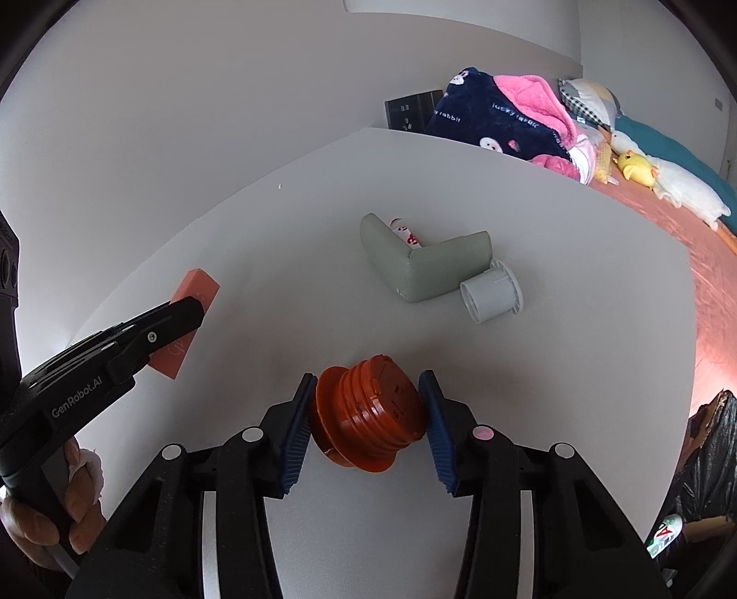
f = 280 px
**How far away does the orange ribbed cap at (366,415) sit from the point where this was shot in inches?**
Approximately 3.5 inches.

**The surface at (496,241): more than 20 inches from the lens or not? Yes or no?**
No.

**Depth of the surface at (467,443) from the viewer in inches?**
Approximately 2.9 inches.

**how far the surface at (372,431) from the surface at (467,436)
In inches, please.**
Approximately 1.2 inches.

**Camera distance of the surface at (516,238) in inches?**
Approximately 7.3 inches.

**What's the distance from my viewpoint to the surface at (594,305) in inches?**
Approximately 5.5 inches.

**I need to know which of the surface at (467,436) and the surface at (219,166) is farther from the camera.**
The surface at (219,166).

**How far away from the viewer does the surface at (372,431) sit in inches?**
Approximately 3.5 inches.

